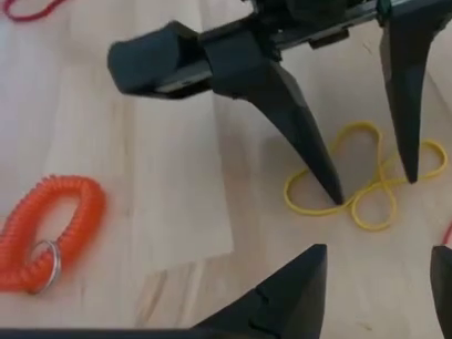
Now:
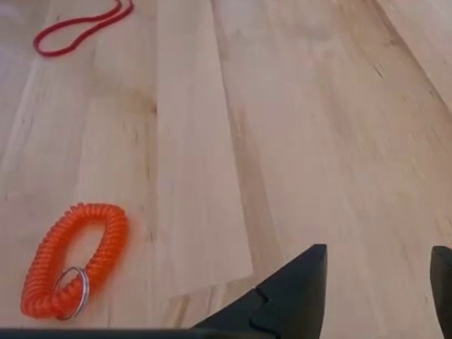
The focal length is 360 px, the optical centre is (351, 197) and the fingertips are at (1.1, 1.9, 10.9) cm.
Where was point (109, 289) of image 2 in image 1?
[82, 263]
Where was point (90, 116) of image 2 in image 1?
[64, 86]
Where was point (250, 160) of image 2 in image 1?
[233, 135]
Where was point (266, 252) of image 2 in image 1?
[248, 228]
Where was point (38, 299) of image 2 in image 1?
[5, 272]
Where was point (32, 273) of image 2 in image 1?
[0, 246]
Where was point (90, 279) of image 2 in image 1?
[62, 253]
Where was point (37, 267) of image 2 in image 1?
[4, 240]
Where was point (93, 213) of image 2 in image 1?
[66, 185]
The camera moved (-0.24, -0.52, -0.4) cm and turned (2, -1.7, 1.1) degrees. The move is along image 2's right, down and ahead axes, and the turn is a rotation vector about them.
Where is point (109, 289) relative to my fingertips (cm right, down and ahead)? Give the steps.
In image 1: (82, 263)
Lens distortion: small
With the camera's turn undone = (82, 263) rotated by (-2, 1.7, -1.1) degrees = (98, 280)
Shift in x = 98 - 109 = -11 px
Pixels from centre = 98 - 351 = -253 px
Depth = (focal length * move right - pixels from centre * move ahead) / shift = (360 * (-0.24) - (-253) * (-0.4)) / (-11) = (-86.4 - 101.2) / (-11) = -187.6 / (-11) = 17.1 cm
Right of the camera = (x - centre x) * depth / focal length = (109 - 351) * 17.1 / 360 = -11.5 cm
Down from the camera = (y - centre y) * depth / focal length = (289 - 197) * 17.1 / 360 = 4.4 cm
From the fingertips = (right, down, depth) - fingertips = (-11.5, 4.4, 17.1) - (1.1, 1.9, 10.9) = (-12.6, 2.5, 6.2) cm
Between the fingers? no
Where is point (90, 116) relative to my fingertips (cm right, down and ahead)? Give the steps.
In image 1: (64, 86)
Lens distortion: small
With the camera's turn undone = (64, 86) rotated by (-2, 1.7, -1.1) degrees = (82, 107)
Shift in y = 107 - 116 = -9 px, too small to triangulate
Estimated depth ~ 23.9 cm
Right of the camera ~ -17.5 cm
Down from the camera ~ -5.4 cm
From the fingertips = (right, down, depth) - fingertips = (-17.5, -5.4, 23.9) - (1.1, 1.9, 10.9) = (-18.6, -7.3, 13.0) cm
Between the fingers? no
